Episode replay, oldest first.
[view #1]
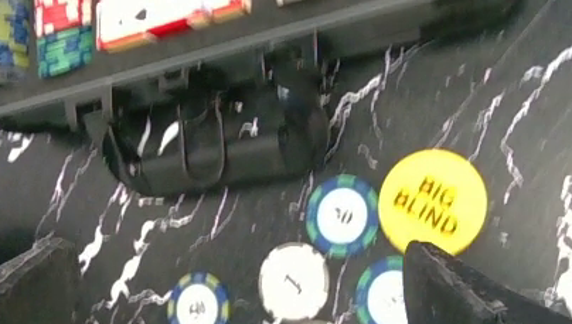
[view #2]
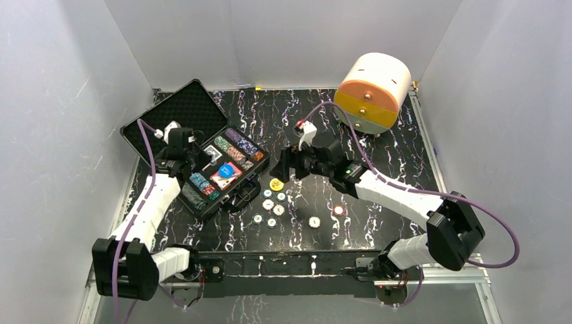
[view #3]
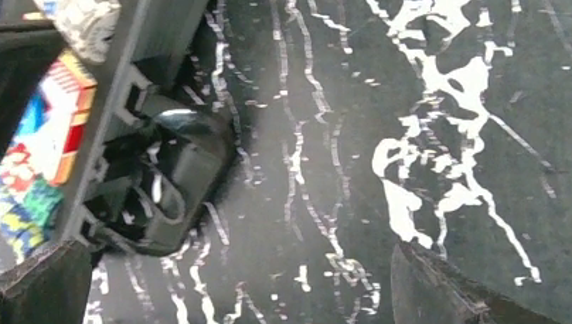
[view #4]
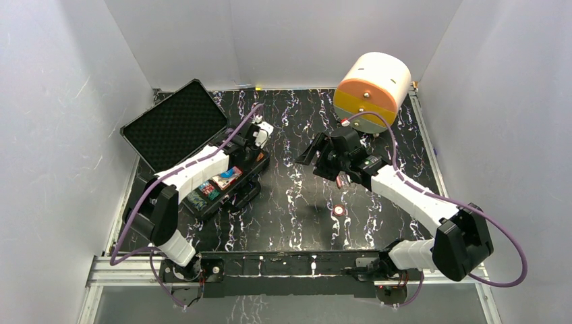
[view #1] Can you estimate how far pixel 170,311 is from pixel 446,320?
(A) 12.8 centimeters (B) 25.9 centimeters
(B) 25.9 centimeters

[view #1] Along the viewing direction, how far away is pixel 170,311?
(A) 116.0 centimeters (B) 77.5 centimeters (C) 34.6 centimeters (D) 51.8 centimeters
(C) 34.6 centimeters

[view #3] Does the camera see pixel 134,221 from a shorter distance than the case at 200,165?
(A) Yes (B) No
(B) No

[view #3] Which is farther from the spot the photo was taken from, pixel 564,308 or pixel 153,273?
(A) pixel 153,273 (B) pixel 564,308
(A) pixel 153,273

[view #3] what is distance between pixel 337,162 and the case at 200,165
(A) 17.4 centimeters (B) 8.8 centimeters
(B) 8.8 centimeters

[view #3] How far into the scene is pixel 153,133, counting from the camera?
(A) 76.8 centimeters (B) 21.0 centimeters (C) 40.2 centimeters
(C) 40.2 centimeters

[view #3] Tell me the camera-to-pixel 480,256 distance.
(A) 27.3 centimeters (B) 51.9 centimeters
(A) 27.3 centimeters

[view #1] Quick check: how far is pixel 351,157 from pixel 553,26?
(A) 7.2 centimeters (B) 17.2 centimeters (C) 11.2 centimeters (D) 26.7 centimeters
(C) 11.2 centimeters

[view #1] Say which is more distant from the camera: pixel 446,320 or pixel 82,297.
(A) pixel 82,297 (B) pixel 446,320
(A) pixel 82,297

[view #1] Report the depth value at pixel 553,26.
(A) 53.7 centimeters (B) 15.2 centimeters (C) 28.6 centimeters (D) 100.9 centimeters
(C) 28.6 centimeters

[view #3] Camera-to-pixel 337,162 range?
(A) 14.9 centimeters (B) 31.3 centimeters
(B) 31.3 centimeters

